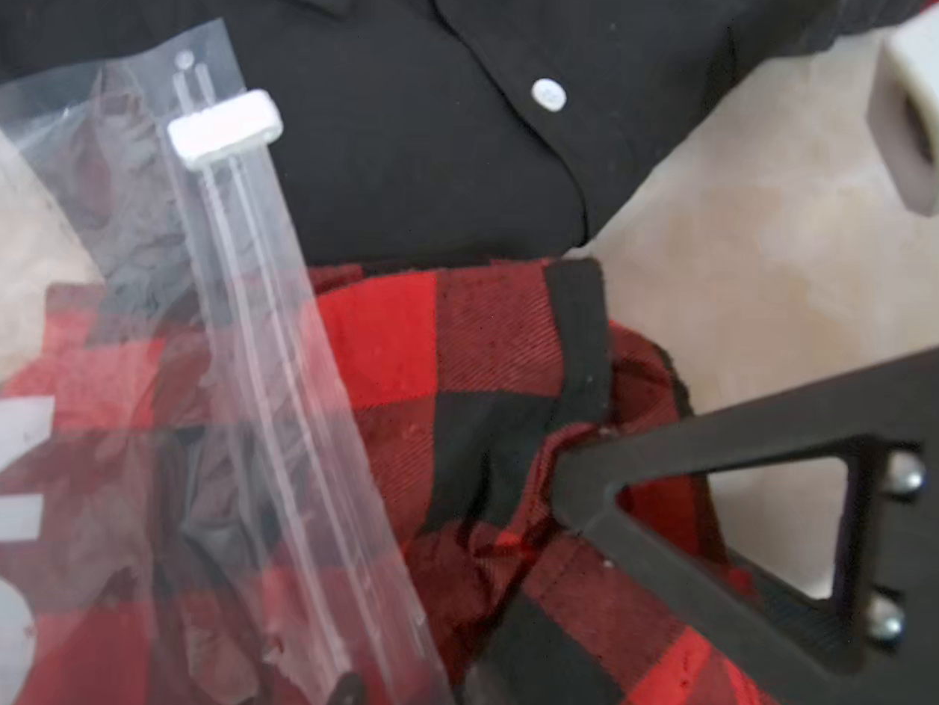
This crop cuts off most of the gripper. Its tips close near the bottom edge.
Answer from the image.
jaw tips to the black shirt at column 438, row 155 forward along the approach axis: 0.113 m.
